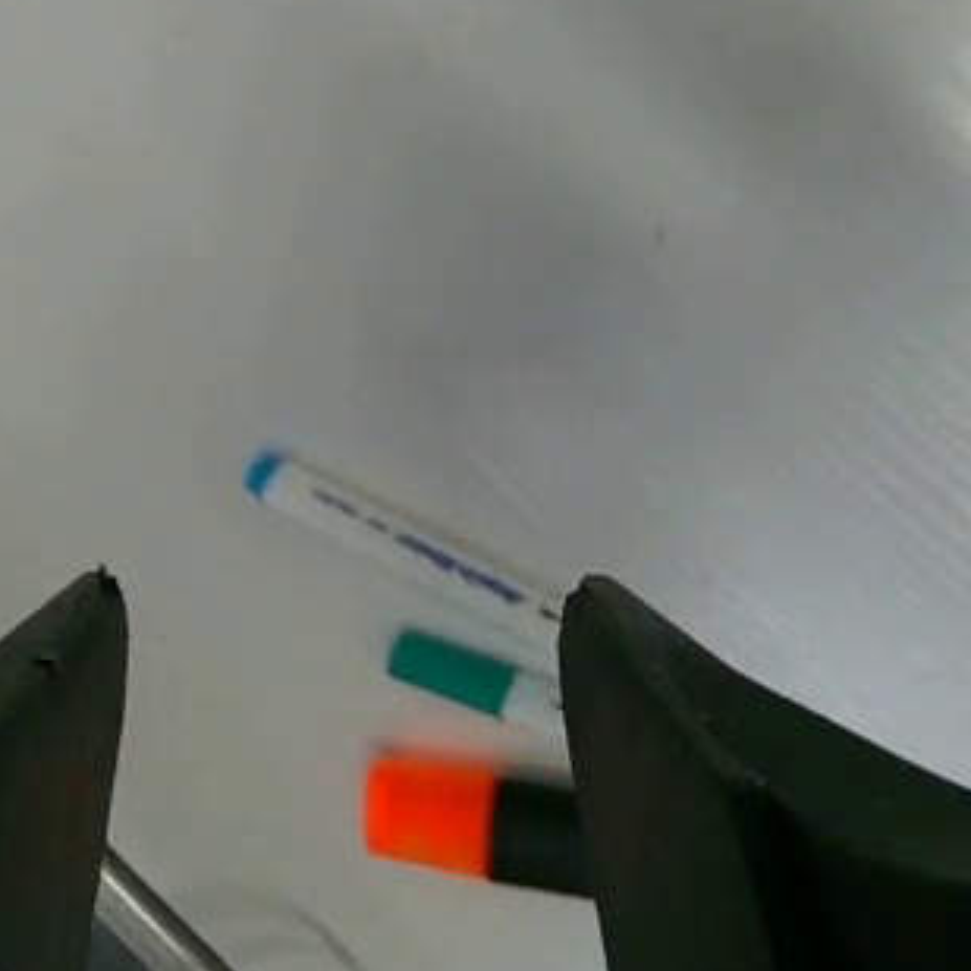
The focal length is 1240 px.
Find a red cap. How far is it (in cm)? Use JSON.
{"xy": [428, 809], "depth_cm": 30.4}
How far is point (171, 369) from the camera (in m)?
0.31
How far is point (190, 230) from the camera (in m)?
0.29
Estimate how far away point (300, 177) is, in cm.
28.1
